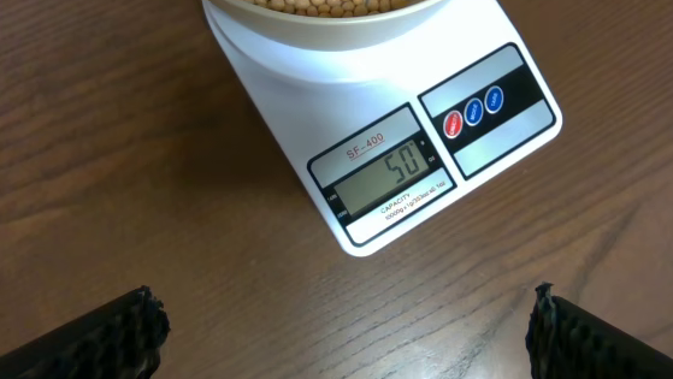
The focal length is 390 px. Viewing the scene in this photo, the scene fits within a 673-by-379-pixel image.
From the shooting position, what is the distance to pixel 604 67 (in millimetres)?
242

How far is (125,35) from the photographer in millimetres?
238

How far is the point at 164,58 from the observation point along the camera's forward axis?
23.8cm

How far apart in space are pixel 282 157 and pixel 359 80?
0.065m

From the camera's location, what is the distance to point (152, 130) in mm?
234

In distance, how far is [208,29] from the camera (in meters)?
0.240

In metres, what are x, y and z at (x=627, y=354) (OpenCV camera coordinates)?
(0.051, 0.029, 0.067)

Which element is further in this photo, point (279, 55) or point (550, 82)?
point (550, 82)

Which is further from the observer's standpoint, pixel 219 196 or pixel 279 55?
pixel 219 196

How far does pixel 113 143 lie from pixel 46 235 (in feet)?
0.208

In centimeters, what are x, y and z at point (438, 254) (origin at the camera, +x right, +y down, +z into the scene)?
(6.0, 3.8, 23.0)

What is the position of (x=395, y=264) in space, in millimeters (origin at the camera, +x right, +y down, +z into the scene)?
(35, 44, 229)

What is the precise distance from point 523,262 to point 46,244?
27.6 cm

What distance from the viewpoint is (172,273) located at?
0.227 m

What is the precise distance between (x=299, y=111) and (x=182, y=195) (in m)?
0.085

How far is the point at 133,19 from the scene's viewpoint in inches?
9.42

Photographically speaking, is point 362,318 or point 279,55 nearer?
point 279,55

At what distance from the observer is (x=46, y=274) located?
22.5cm

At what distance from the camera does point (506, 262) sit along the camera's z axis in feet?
0.755

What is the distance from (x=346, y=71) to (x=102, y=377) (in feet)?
0.539

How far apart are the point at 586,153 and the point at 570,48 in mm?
69
